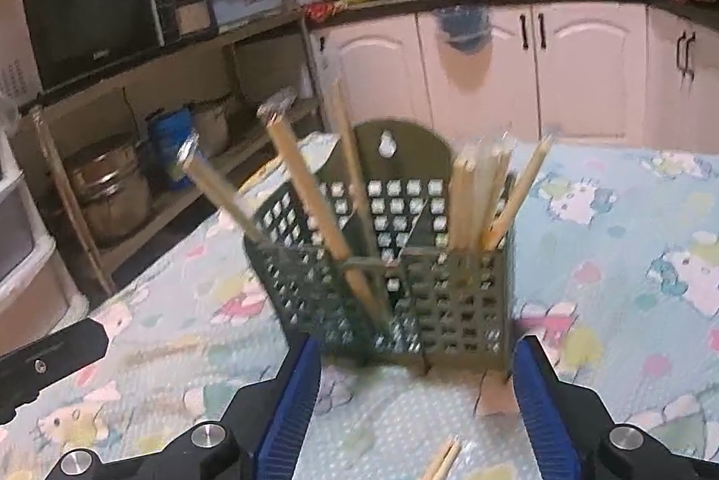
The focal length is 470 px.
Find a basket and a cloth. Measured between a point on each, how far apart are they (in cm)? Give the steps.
Basket: at (451, 302), depth ~ 28.8 cm
Cloth: at (695, 289), depth ~ 34.5 cm
Gap in the image plane ~ 21.7 cm
Depth gap = 34.5 - 28.8 = 5.7 cm
Distance = sqrt(gap in the image plane**2 + depth gap**2) = sqrt(21.7**2 + 5.7**2) = 22.4 cm
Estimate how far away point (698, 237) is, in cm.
40.6
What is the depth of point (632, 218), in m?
0.454
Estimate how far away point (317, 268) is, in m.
0.301
